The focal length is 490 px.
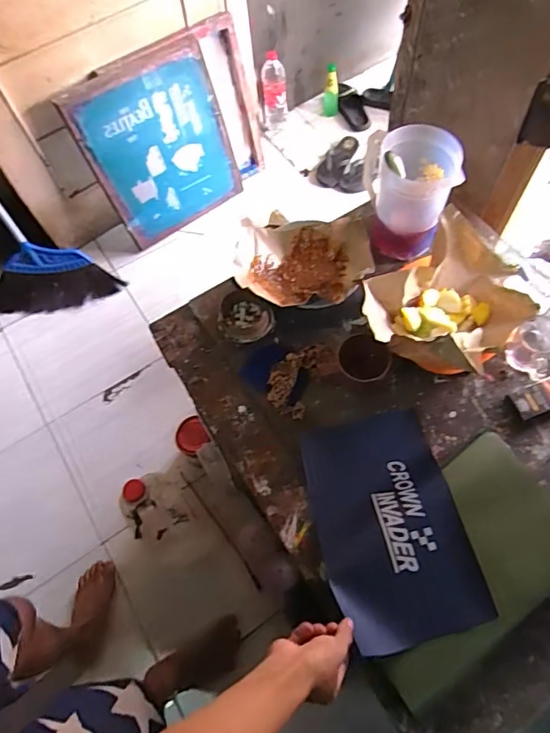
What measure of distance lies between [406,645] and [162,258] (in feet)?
5.290

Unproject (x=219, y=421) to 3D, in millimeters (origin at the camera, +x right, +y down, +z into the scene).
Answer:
(-90, 91, 836)

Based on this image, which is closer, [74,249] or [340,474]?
[340,474]

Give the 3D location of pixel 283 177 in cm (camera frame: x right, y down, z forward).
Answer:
(3.7, -81.9, 205.1)

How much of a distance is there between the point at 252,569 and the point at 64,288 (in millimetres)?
1202

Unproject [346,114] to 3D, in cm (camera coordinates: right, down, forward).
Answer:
(34.2, -120.5, 222.8)

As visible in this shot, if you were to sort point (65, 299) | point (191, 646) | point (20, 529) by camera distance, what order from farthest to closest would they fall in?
point (65, 299)
point (20, 529)
point (191, 646)

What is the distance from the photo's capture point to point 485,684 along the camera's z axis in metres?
0.665

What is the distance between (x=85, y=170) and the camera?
1.649m

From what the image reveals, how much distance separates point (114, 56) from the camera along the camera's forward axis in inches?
56.64

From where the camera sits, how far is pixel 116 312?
1.773 metres

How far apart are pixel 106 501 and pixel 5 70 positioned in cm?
123.6

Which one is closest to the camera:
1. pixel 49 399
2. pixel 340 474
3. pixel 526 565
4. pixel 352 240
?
pixel 526 565

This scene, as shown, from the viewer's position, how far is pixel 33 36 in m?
1.297

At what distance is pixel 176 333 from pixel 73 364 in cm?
94.0

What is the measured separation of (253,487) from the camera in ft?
2.570

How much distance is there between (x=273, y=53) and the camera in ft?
6.154

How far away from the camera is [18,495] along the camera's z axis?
1552 mm

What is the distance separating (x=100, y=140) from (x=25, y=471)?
105.2 centimetres

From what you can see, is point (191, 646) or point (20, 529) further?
point (20, 529)

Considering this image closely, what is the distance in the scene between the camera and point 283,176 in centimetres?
205.1

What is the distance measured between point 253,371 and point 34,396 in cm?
111.4

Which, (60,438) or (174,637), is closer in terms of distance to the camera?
(174,637)
